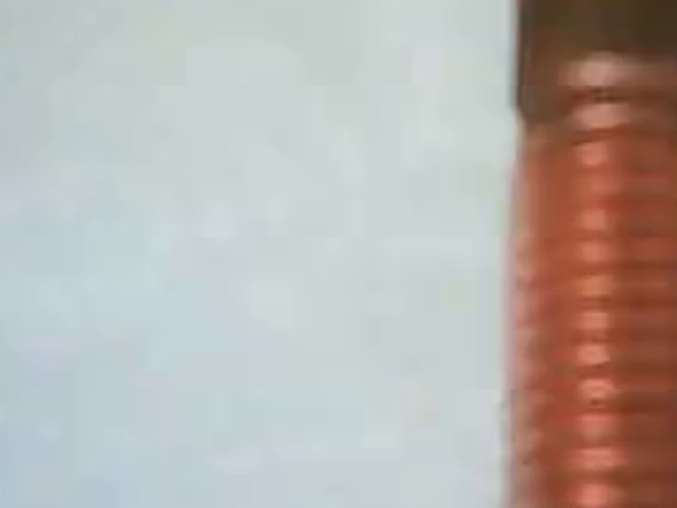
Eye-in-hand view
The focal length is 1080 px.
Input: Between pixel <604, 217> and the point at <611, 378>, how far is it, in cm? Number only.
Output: 1.3
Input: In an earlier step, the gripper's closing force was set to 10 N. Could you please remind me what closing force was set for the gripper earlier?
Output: The gripper's closing force was set to 10 N.
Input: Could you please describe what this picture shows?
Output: A reddish-orange, ribbed, cylinder-like object with a dark brown section at its top stands along the right edge, against a plain pale grey-blue background.
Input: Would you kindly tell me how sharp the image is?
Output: Blurry, with little fine detail
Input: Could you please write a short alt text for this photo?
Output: A ribbed reddish-orange object at the right edge of a pale, plain background.
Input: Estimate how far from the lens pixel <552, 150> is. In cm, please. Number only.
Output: 9.4
